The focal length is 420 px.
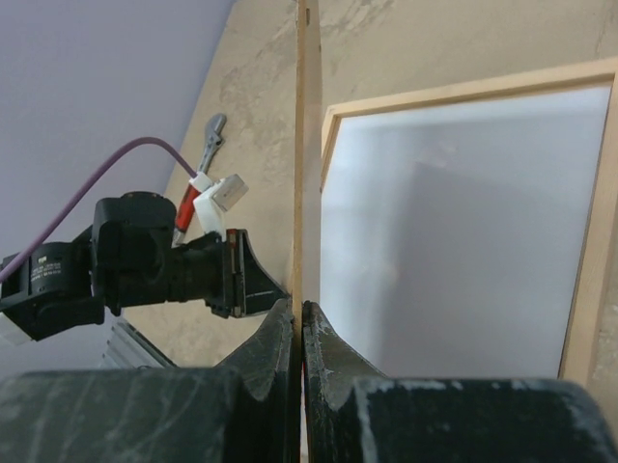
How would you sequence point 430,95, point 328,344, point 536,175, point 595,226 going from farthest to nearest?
point 430,95 → point 536,175 → point 595,226 → point 328,344

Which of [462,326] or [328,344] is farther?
[462,326]

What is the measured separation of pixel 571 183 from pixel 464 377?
0.628 ft

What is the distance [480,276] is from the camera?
1.273 ft

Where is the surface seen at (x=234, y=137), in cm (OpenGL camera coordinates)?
(-13.3, 16.6, -74.4)

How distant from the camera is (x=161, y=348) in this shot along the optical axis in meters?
0.718

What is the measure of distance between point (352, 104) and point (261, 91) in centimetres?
23.6

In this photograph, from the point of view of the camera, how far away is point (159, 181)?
868mm

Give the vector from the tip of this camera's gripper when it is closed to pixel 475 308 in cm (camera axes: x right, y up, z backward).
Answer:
(15.5, -4.2, -23.5)

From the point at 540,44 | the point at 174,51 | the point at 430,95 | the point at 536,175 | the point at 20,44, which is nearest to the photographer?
the point at 536,175

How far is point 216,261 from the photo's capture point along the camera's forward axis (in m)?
0.440

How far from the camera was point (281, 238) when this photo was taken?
0.586 meters

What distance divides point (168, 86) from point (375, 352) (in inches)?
26.91

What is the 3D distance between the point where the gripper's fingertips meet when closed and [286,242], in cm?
43.1

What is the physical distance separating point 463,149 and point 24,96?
69.1 cm

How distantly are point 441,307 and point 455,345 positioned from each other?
0.125ft

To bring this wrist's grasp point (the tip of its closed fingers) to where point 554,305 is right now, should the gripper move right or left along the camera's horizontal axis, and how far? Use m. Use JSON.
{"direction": "right", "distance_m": 0.204}

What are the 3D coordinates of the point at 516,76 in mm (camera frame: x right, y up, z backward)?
(204, 153, -414)

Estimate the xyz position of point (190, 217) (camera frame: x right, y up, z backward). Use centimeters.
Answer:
(-21.5, 2.5, -76.0)

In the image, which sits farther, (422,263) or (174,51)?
(174,51)

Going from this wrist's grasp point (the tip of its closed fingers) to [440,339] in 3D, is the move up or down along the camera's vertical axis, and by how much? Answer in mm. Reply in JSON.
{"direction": "down", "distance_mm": 74}

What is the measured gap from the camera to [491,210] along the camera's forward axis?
39.9 cm

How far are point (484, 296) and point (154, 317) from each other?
595mm

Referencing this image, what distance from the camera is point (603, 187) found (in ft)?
1.118

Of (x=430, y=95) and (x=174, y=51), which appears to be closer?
(x=430, y=95)

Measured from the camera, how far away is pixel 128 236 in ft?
1.214

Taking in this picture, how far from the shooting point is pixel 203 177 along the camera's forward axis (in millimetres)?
483
